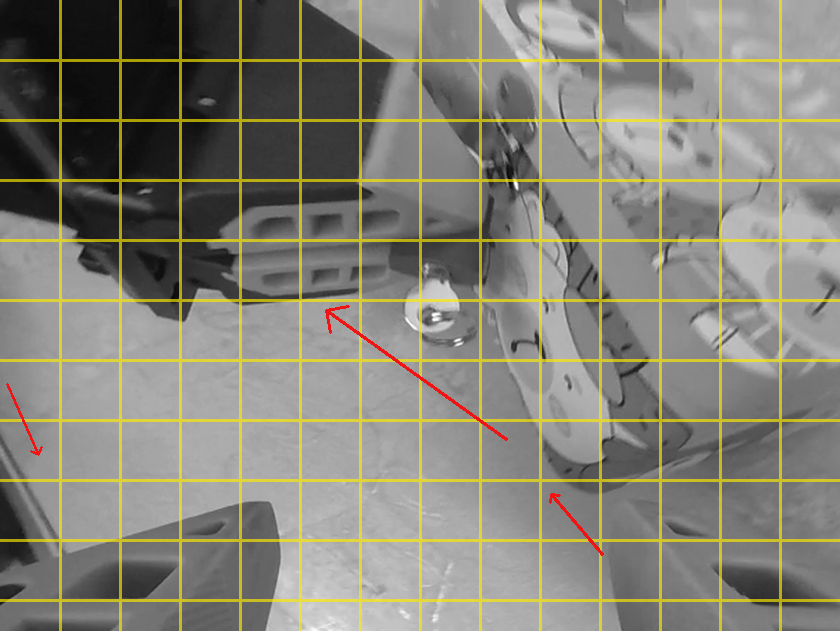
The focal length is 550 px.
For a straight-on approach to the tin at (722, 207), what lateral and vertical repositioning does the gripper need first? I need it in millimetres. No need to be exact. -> right by 60mm / up by 43mm
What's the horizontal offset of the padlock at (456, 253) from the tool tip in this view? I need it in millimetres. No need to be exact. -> right by 2mm
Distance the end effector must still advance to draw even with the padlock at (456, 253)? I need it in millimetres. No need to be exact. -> 65mm
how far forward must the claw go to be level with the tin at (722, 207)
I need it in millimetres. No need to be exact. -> 50mm
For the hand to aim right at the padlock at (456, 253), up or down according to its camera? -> up
